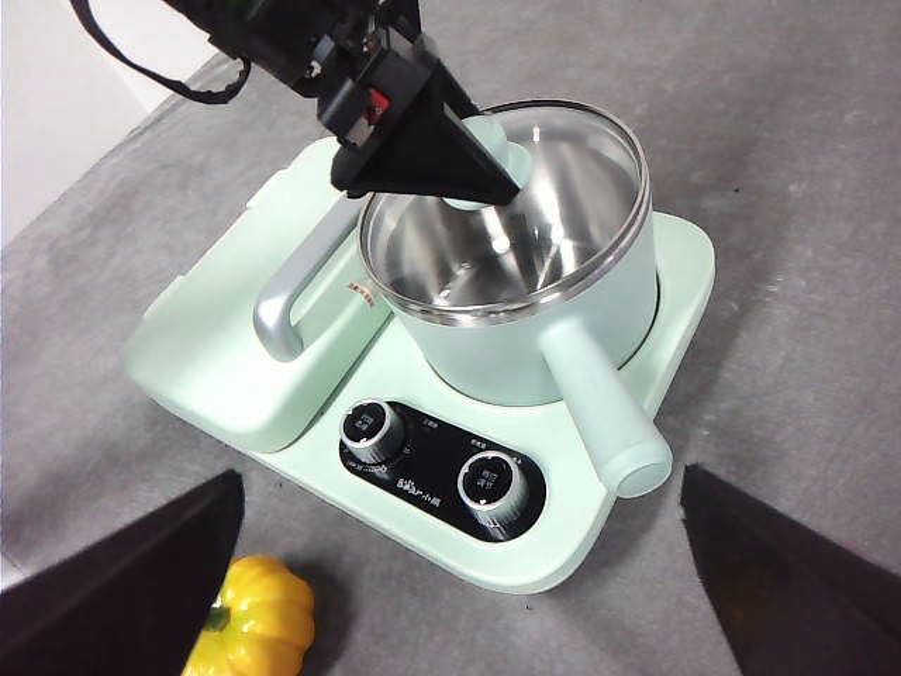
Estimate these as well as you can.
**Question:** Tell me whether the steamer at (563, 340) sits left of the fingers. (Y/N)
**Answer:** N.

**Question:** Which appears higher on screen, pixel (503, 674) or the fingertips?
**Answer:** The fingertips.

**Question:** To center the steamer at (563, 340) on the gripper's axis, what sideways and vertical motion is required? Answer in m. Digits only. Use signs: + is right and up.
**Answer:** [0.047, -0.037]

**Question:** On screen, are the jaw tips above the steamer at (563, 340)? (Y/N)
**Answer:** N.

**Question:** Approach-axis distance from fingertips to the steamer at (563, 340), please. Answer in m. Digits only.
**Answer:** 0.173

